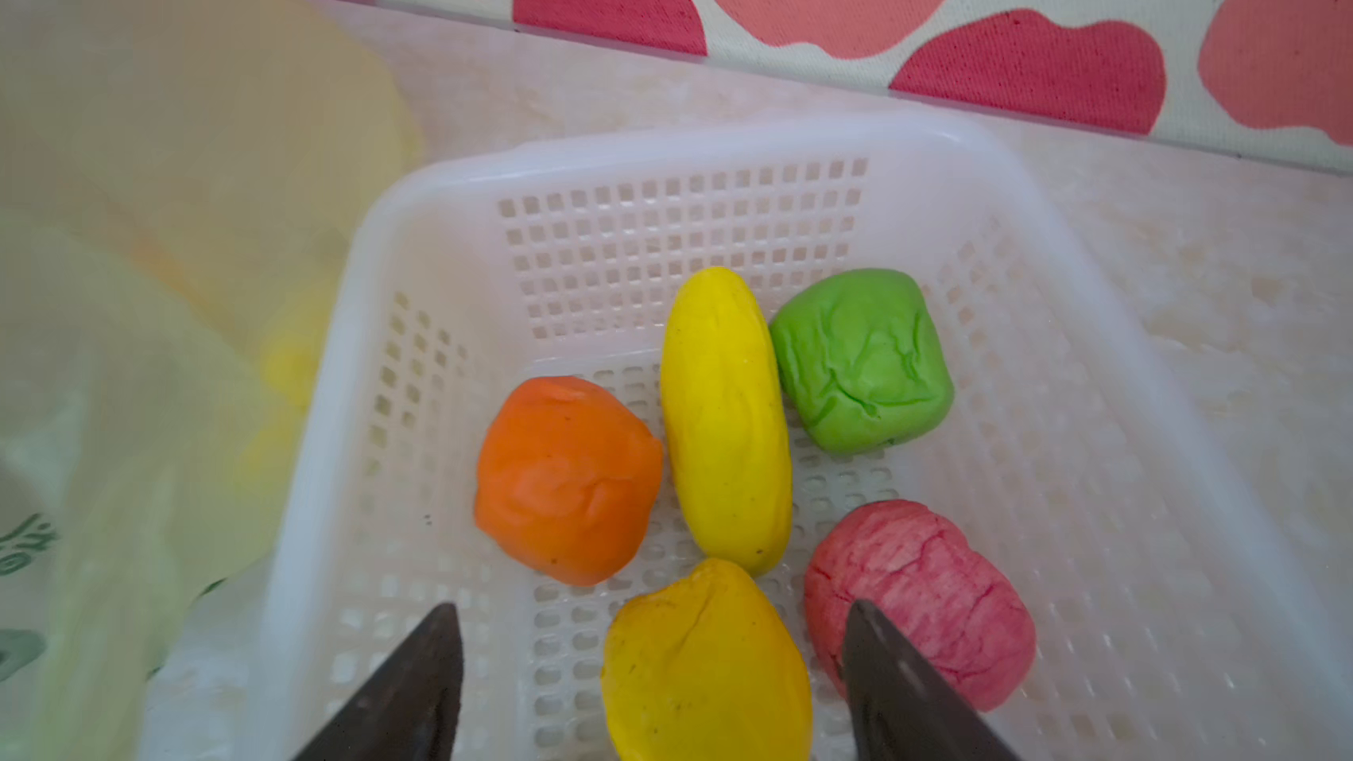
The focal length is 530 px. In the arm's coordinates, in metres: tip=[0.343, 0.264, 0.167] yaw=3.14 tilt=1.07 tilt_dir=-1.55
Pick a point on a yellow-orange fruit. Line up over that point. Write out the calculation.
Yellow-orange fruit: pixel (703, 696)
Spot straight below the gripper: (653, 664)
Error right in the image: about 0.014 m
Error up in the image: about -0.007 m
Image right, in the arm's axes = (cos(yaw), sin(yaw)) = (cos(3.14), sin(3.14)) = (-1.000, 0.002)
Image up, in the arm's axes = (-sin(yaw), cos(yaw)) = (-0.002, -1.000)
Move = error right * image right + error up * image up = 0.014 * (-1.000, 0.002) + (-0.007) * (-0.002, -1.000) = (-0.014, 0.007) m
Target = tip + move = (0.343, 0.264) + (-0.014, 0.007) = (0.329, 0.271) m
Length of the move = sqrt((-0.014)^2 + 0.007^2) = 0.016 m
Lined up before moving (within 0.02 m)? 0.016 < 0.02, so yes
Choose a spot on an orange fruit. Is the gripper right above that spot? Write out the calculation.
Orange fruit: pixel (568, 478)
Spot straight below the gripper: (653, 664)
Error right in the image: about -0.029 m
Error up in the image: about 0.054 m
Image right, in the arm's axes = (cos(yaw), sin(yaw)) = (cos(3.14), sin(3.14)) = (-1.000, 0.002)
Image up, in the arm's axes = (-sin(yaw), cos(yaw)) = (-0.002, -1.000)
Move = error right * image right + error up * image up = -0.029 * (-1.000, 0.002) + 0.054 * (-0.002, -1.000) = (0.029, -0.054) m
Target = tip + move = (0.343, 0.264) + (0.029, -0.054) = (0.372, 0.210) m
Length of the move = sqrt(0.029^2 + (-0.054)^2) = 0.061 m
Lined up (within 0.02 m)? 0.061 >= 0.02, so no
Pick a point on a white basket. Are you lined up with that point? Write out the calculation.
White basket: pixel (672, 144)
Spot straight below the gripper: (653, 664)
Error right in the image: about 0.012 m
Error up in the image: about 0.176 m
Image right, in the arm's axes = (cos(yaw), sin(yaw)) = (cos(3.14), sin(3.14)) = (-1.000, 0.002)
Image up, in the arm's axes = (-sin(yaw), cos(yaw)) = (-0.002, -1.000)
Move = error right * image right + error up * image up = 0.012 * (-1.000, 0.002) + 0.176 * (-0.002, -1.000) = (-0.012, -0.176) m
Target = tip + move = (0.343, 0.264) + (-0.012, -0.176) = (0.331, 0.088) m
Length of the move = sqrt((-0.012)^2 + (-0.176)^2) = 0.176 m
Lined up (within 0.02 m)? 0.176 >= 0.02, so no
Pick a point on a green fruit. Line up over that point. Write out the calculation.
Green fruit: pixel (861, 359)
Spot straight below the gripper: (653, 664)
Error right in the image: about 0.084 m
Error up in the image: about 0.097 m
Image right, in the arm's axes = (cos(yaw), sin(yaw)) = (cos(3.14), sin(3.14)) = (-1.000, 0.002)
Image up, in the arm's axes = (-sin(yaw), cos(yaw)) = (-0.002, -1.000)
Move = error right * image right + error up * image up = 0.084 * (-1.000, 0.002) + 0.097 * (-0.002, -1.000) = (-0.084, -0.097) m
Target = tip + move = (0.343, 0.264) + (-0.084, -0.097) = (0.259, 0.167) m
Length of the move = sqrt((-0.084)^2 + (-0.097)^2) = 0.128 m
Lined up before moving (within 0.02 m)? 0.128 >= 0.02, so no
